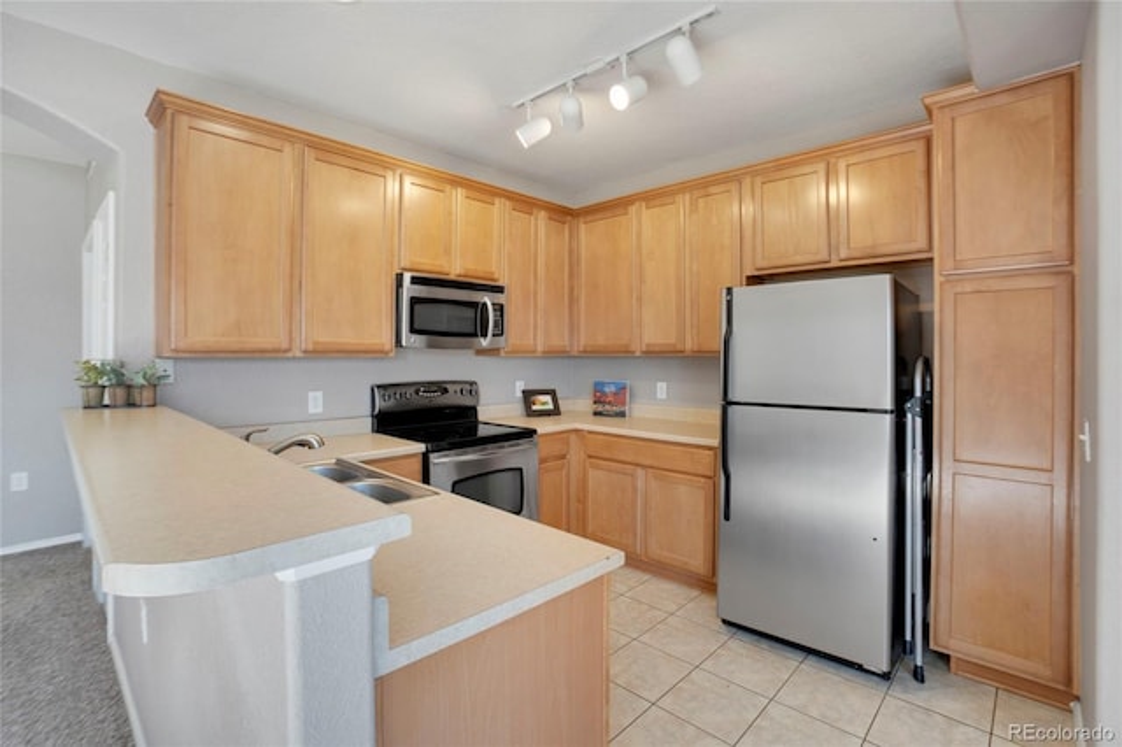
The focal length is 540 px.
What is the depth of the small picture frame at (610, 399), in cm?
384.4
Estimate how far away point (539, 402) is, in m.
3.831
